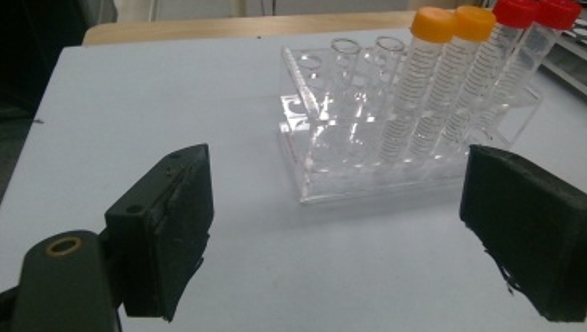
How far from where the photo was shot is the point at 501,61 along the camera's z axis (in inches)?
7.56

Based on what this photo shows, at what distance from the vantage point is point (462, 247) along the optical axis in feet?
0.716

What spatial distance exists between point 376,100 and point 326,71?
4.0 cm

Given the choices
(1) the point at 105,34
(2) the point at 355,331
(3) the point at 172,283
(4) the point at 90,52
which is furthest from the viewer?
(1) the point at 105,34

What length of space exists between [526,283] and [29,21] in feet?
4.567

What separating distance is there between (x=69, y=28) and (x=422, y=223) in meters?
1.385

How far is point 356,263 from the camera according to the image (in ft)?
0.676

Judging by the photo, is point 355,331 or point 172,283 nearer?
point 172,283

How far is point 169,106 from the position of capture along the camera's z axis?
300 mm

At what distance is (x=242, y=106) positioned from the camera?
306mm

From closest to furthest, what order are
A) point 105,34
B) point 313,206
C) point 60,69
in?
1. point 313,206
2. point 60,69
3. point 105,34

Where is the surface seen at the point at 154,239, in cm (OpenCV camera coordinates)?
(-2.6, 1.4, 6.5)

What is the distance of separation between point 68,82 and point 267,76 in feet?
0.589

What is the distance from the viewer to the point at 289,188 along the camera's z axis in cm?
24.4

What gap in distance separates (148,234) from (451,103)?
0.194 metres

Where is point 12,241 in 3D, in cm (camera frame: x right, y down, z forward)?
(-16.1, 4.3, 20.3)

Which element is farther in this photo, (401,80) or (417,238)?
(417,238)

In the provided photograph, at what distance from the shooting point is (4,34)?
1.062 meters

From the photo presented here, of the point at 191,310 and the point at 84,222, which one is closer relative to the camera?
the point at 191,310

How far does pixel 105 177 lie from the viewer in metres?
0.241

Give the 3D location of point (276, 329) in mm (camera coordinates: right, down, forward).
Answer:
(-8, 83, 177)

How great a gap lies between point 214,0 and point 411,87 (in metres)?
2.335

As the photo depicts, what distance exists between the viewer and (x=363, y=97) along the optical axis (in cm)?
20.7
